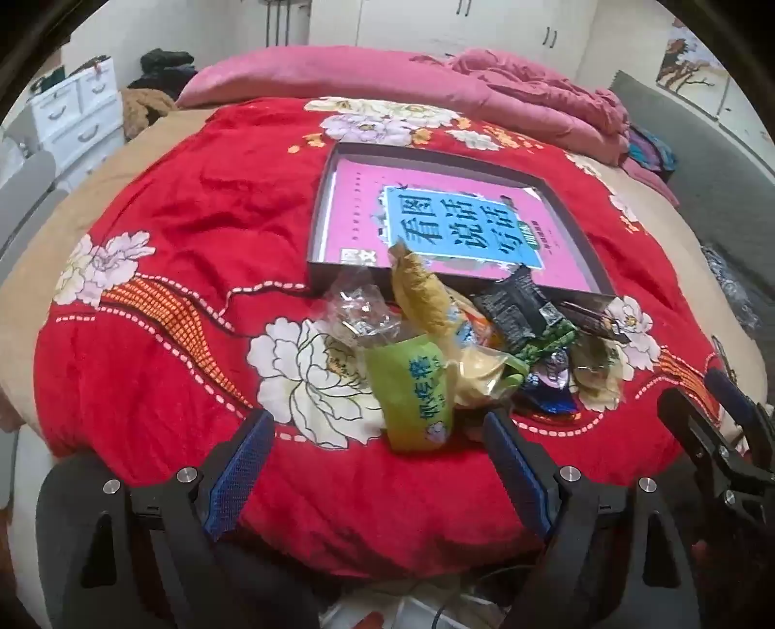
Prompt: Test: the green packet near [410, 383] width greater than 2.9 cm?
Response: yes

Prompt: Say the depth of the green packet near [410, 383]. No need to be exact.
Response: 15 cm

